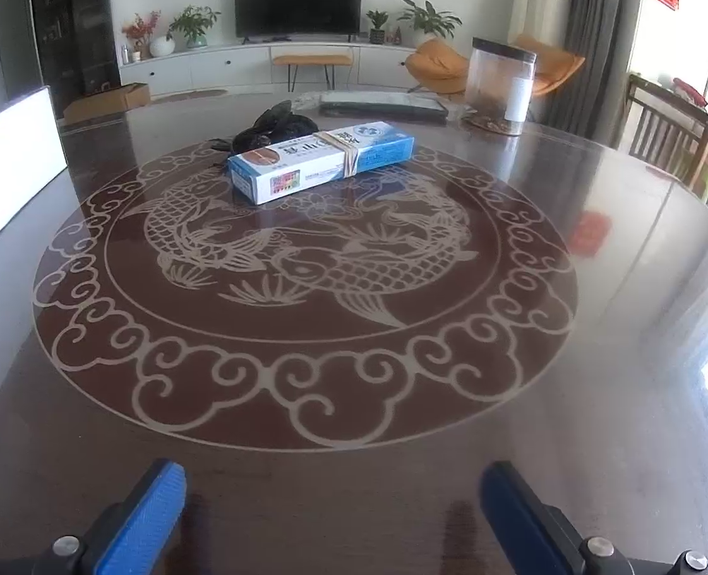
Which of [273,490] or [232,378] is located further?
[232,378]

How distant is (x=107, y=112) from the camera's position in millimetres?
2219

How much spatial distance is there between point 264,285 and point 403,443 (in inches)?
4.00

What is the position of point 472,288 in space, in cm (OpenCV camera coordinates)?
(6.2, -0.1, 19.7)

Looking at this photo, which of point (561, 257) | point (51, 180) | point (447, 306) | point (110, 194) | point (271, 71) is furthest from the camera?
point (271, 71)

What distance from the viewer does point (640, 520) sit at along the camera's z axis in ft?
0.34

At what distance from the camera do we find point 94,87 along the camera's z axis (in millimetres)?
2407

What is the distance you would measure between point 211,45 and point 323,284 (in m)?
3.08

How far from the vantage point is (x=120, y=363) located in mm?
144

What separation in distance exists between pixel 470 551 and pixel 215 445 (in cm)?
9.5

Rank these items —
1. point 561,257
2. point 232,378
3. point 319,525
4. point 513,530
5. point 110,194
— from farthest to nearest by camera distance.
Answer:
point 110,194
point 561,257
point 232,378
point 319,525
point 513,530

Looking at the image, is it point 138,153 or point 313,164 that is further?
point 138,153

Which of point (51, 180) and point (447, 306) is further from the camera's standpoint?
point (51, 180)

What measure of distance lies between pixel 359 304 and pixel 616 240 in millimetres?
241

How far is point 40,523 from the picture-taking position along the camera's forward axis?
0.09 metres

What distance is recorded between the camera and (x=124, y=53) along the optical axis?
2.27 meters

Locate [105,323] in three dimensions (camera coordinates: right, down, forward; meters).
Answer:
(-0.121, 0.013, 0.161)

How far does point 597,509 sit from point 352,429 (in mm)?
103

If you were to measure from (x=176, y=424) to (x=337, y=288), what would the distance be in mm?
98

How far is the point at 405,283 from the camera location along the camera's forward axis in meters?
0.20

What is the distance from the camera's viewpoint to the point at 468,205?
0.27 meters

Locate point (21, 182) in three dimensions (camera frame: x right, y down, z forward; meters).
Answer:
(-0.305, -0.118, 0.256)

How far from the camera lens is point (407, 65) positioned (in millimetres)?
1851
